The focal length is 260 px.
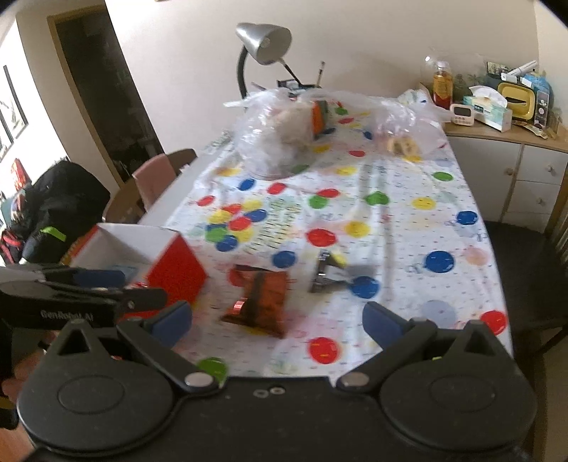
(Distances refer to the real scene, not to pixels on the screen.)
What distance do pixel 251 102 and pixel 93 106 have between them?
8.958 ft

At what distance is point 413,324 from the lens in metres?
0.082

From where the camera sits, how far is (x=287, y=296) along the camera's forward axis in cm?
38.1

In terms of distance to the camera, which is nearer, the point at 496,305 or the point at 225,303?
the point at 496,305

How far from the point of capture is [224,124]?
3.650 ft

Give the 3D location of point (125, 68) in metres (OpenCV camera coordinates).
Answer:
(-1.715, -1.954, 2.135)

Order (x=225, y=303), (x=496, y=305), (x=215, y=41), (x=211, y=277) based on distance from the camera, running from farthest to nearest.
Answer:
(x=215, y=41), (x=211, y=277), (x=225, y=303), (x=496, y=305)

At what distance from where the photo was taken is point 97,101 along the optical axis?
84.15 inches

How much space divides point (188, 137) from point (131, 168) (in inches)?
92.71

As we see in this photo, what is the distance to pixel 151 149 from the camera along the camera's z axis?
9.763ft

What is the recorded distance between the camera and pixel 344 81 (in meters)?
0.851

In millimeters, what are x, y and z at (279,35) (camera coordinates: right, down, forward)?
(6, -591, 588)

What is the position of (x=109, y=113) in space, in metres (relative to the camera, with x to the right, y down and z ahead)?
(-1.962, -1.493, 2.365)

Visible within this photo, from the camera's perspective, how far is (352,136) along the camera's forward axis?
685 millimetres

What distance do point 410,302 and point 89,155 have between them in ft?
7.775

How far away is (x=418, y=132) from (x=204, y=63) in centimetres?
92.0

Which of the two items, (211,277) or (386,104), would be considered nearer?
(211,277)

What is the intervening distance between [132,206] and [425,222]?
90.8cm

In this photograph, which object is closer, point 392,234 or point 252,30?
point 392,234

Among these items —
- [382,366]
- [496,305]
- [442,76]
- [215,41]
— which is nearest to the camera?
[382,366]

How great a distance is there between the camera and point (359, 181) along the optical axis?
0.535 meters

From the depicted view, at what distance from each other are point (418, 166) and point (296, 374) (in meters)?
0.512

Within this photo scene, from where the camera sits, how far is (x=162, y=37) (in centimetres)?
83.4
